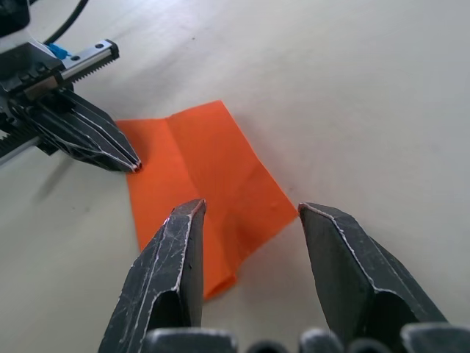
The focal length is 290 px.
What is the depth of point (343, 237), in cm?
7.3
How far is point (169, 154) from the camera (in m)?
0.17
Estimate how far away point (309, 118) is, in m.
0.15
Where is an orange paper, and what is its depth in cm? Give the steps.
Position in the image: (196, 154)
Endpoints: (136, 230), (251, 150)
Span in the image = sqrt((251 - 136)^2 + (230 - 150)^2) = 140 px
Physical span ≈ 7.2 cm
Depth = focal length * physical span / span in the image = 290 * 7.2 / 140 = 14.9 cm
